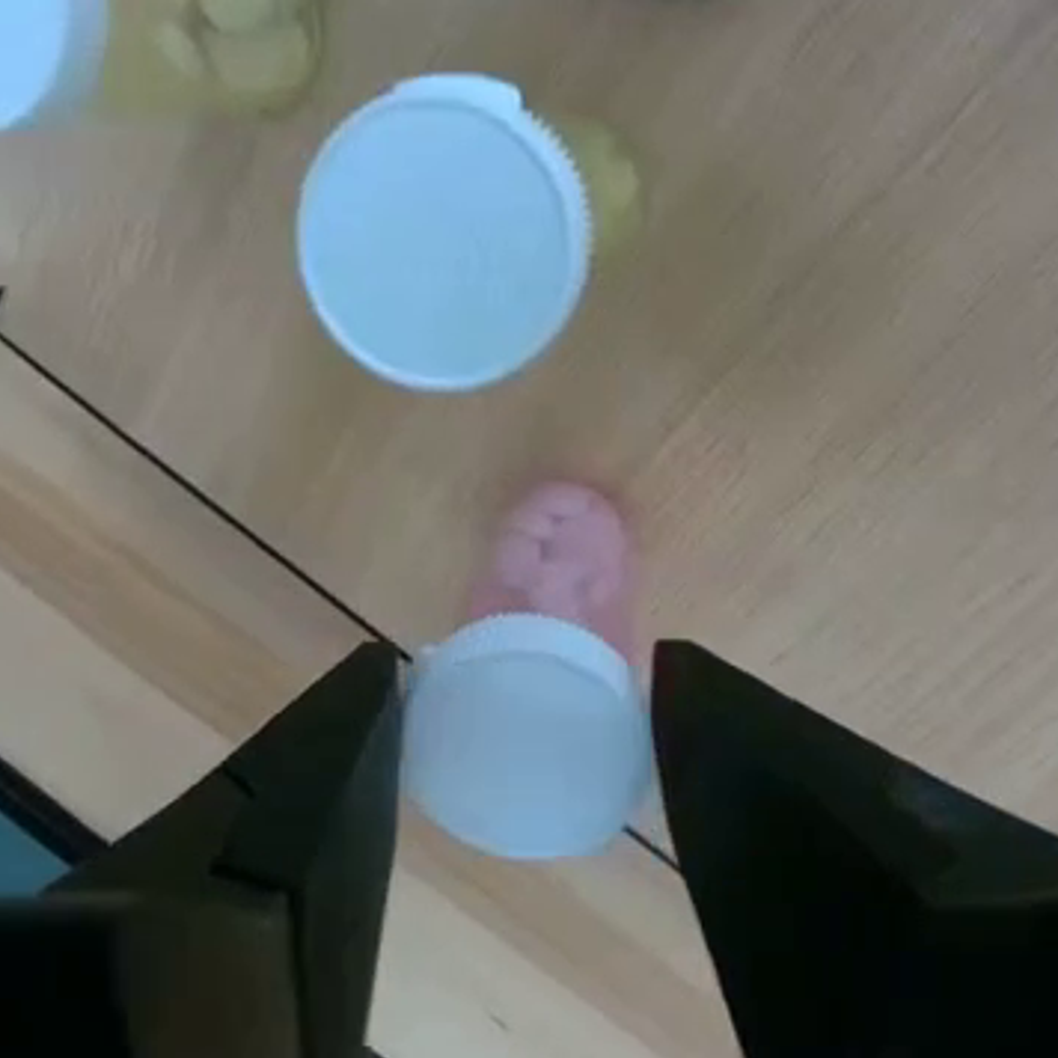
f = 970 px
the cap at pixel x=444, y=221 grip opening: 3 cm
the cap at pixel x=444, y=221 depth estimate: 9 cm
